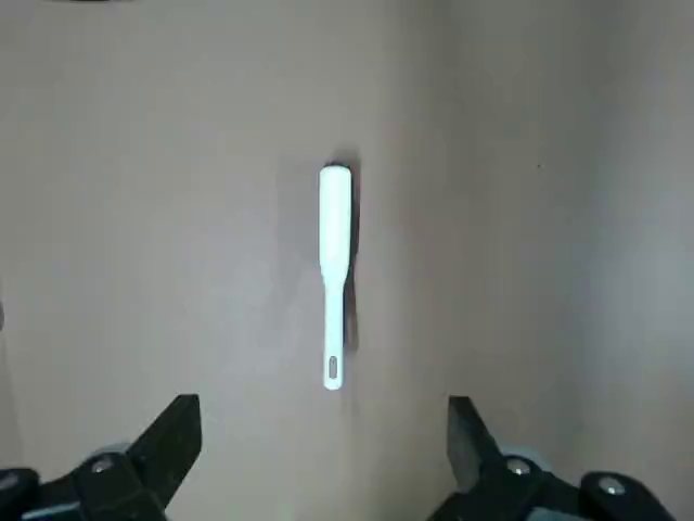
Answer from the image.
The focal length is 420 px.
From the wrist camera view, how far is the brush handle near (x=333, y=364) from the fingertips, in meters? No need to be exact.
0.38 m
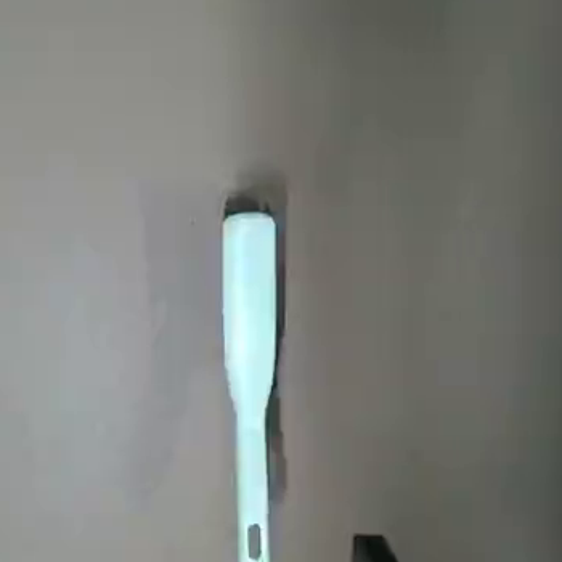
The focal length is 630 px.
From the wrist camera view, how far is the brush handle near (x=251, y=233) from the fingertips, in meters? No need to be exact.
0.32 m
